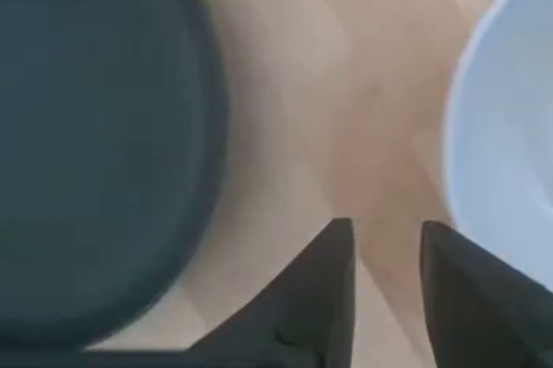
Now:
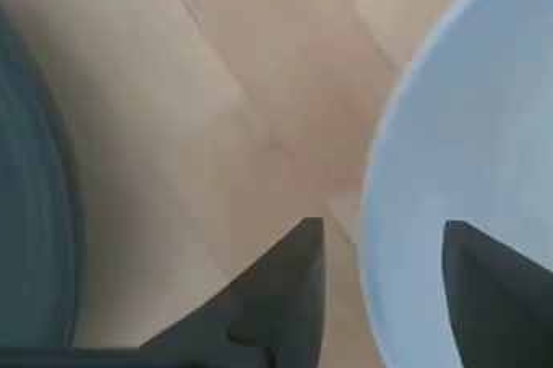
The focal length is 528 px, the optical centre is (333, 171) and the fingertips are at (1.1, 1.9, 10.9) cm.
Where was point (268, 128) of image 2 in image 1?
[370, 77]
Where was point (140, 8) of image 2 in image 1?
out of view
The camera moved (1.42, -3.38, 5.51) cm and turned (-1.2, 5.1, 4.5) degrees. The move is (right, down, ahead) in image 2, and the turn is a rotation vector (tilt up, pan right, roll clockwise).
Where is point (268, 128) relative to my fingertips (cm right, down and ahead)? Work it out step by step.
Same point in image 1: (370, 77)
Lens distortion: small
Without the rotation = (370, 77) rotated by (1.2, -5.1, -4.5) degrees = (315, 65)
Disparity in y = 65 - 128 = -63 px
Pixels from centre = 65 - 171 = -106 px
Depth = (focal length × move down - pixels from centre × move ahead) / disparity = (528 × (-3.38) - (-106) × 5.51) / (-63) = (-1784.64 - (-584.06)) / (-63) = -1200.58 / (-63) = 19.1 cm
Right of the camera = (x - centre x) × depth / focal length = (268 - 333) × 19.1 / 528 = -2.4 cm
Down from the camera = (y - centre y) × depth / focal length = (128 - 171) × 19.1 / 528 = -1.6 cm
From the fingertips = (right, down, depth) - fingertips = (-2.4, -1.6, 19.1) - (1.1, 1.9, 10.9) = (-3.5, -3.5, 8.2) cm
Between the fingers? no
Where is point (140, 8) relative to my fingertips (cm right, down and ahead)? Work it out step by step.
Same point in image 1: out of view, so can't triangulate
Estimated depth ≈ 18.1 cm
Right of the camera = (x - centre x) × depth / focal length = (140 - 333) × 18.1 / 528 = -6.6 cm
Down from the camera = (y - centre y) × depth / focal length = (8 - 171) × 18.1 / 528 = -5.6 cm
From the fingertips = (right, down, depth) - fingertips = (-6.6, -5.6, 18.1) - (1.1, 1.9, 10.9) = (-7.7, -7.5, 7.2) cm
Between the fingers? no
